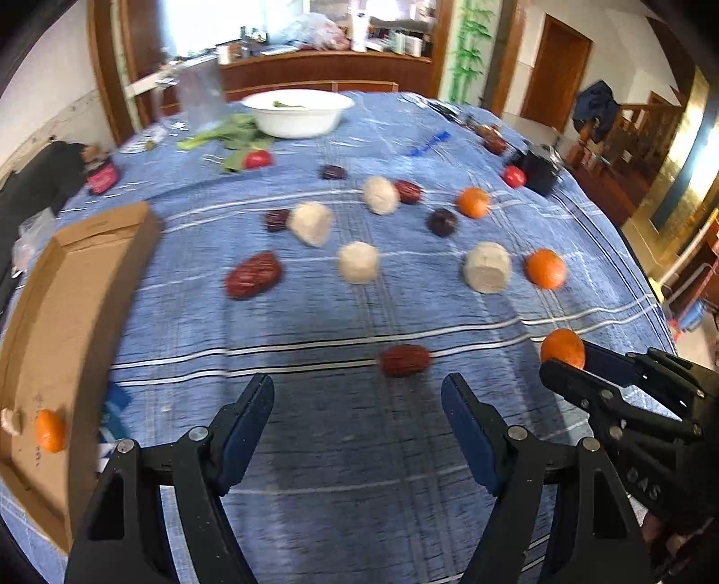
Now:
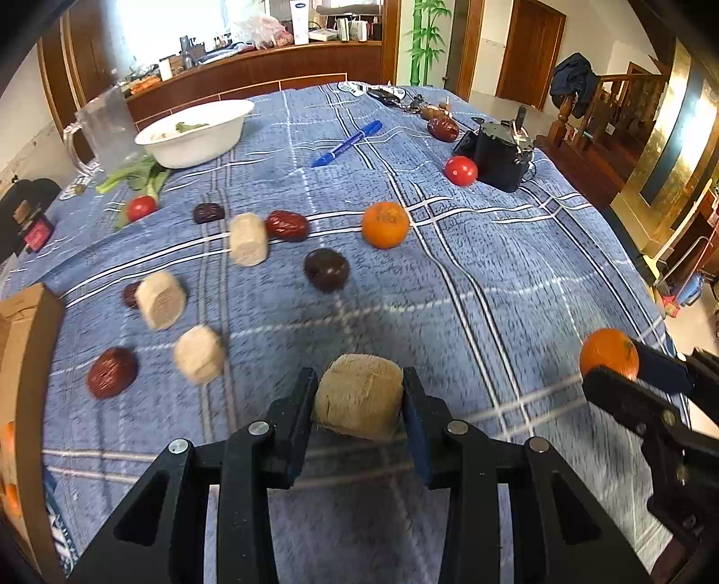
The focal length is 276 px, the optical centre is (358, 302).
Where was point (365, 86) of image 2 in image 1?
[425, 100]
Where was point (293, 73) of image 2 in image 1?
[347, 76]
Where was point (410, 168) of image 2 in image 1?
[478, 170]
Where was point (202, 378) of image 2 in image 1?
[361, 280]
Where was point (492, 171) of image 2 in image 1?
[533, 180]
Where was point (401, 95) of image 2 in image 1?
[457, 111]
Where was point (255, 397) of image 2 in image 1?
[408, 294]
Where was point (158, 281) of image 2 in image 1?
[319, 207]
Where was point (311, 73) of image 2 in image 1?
[363, 79]
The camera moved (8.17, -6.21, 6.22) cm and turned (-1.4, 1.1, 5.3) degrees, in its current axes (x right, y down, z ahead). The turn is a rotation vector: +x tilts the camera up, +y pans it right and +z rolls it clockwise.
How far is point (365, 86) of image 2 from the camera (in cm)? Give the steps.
Same point in image 1: (425, 100)
Lens distortion: too large to triangulate
Estimated depth ≈ 39.9 cm
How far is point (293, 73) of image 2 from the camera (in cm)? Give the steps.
Same point in image 1: (347, 76)
Lens distortion: too large to triangulate
Estimated depth ≈ 59.2 cm
